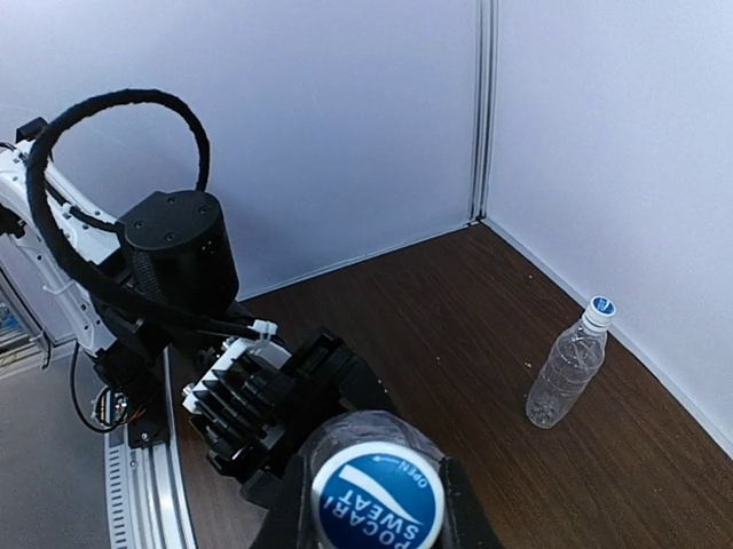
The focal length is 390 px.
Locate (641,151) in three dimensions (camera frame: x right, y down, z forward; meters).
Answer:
(0.396, -0.178, 0.457)

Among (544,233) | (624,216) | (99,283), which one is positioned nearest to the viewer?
(99,283)

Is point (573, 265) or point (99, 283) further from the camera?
point (573, 265)

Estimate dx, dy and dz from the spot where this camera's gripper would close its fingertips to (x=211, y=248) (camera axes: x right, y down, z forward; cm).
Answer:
(-8.6, -6.7, 10.0)

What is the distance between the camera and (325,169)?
0.693 m

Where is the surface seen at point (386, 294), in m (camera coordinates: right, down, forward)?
(0.026, 0.039, 0.692)

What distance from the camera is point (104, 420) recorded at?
0.495 metres

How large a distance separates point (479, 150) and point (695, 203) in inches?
19.06

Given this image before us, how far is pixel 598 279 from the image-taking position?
0.619 m

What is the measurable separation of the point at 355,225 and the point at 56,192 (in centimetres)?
59.0

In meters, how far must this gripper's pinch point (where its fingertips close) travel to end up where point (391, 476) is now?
0.026

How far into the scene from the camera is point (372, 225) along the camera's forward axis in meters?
0.811

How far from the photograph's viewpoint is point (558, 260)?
709mm

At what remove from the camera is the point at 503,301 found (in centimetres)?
65.9

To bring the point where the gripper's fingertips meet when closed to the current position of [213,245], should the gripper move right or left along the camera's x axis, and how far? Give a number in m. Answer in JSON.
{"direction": "left", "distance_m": 0.085}

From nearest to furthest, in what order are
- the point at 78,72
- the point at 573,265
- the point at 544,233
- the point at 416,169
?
the point at 78,72 < the point at 573,265 < the point at 544,233 < the point at 416,169

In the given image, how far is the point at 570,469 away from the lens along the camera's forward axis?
413 mm

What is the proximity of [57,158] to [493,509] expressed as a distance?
796 mm

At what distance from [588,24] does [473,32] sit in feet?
0.815

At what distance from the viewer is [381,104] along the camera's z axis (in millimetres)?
661

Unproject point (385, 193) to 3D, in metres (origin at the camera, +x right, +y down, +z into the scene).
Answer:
(0.027, -0.159, 0.778)

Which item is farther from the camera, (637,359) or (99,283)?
(637,359)

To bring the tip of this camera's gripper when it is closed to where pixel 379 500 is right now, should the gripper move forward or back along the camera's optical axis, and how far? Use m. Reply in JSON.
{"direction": "back", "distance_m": 0.025}

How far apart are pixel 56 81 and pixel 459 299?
75.7 cm

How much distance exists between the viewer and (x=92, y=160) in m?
0.490

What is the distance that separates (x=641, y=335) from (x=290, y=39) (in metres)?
0.757

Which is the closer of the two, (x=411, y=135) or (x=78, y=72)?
(x=78, y=72)
